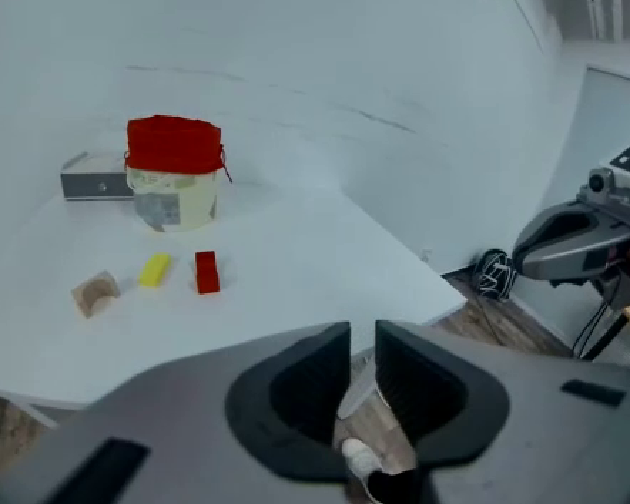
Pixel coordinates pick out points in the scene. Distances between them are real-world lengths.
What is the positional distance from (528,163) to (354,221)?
1.984 metres

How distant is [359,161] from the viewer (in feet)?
2.520

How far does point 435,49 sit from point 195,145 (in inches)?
37.11

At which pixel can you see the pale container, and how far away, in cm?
(174, 198), 36.6 cm

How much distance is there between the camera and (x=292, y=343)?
9.4 centimetres

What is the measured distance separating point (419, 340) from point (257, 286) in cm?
29.3

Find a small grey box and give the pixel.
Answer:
(93,182)

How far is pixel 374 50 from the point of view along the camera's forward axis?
1.689 ft

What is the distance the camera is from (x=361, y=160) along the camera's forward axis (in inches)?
30.17

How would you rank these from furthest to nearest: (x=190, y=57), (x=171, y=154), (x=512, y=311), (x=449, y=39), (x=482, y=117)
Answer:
(x=512, y=311) → (x=482, y=117) → (x=449, y=39) → (x=190, y=57) → (x=171, y=154)

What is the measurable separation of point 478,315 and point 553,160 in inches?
62.79

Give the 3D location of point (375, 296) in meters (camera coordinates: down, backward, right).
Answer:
(0.080, -0.363, 0.103)

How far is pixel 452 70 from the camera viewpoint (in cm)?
61.3

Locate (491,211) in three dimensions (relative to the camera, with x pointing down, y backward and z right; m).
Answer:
(-0.308, -1.403, 1.468)

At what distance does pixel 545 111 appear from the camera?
95.5cm

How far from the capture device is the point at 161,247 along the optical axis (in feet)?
1.189

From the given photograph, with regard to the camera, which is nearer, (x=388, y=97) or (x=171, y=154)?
(x=171, y=154)

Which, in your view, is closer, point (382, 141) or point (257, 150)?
point (257, 150)

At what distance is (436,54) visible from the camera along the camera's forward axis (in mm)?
557
